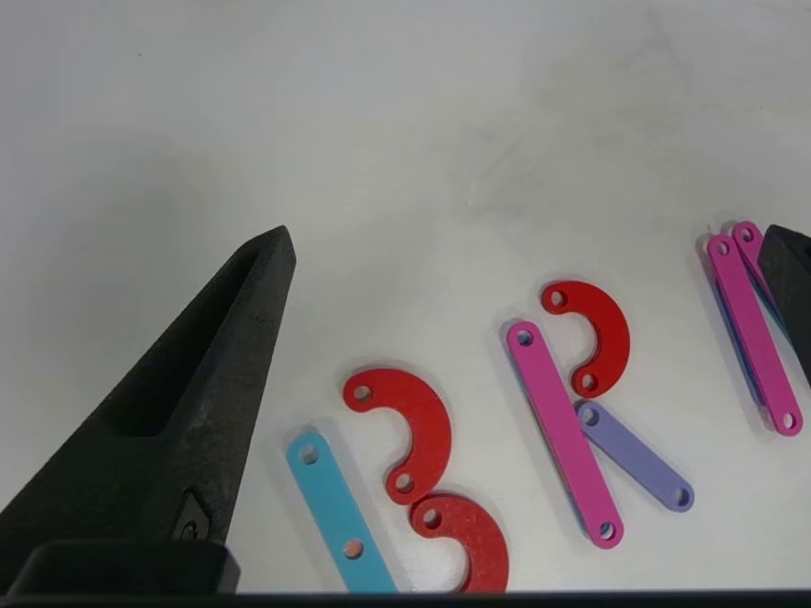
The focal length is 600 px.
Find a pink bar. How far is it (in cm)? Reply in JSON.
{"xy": [556, 417], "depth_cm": 32.8}
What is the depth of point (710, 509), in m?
0.351
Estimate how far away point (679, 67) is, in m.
0.412
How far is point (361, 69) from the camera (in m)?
0.355
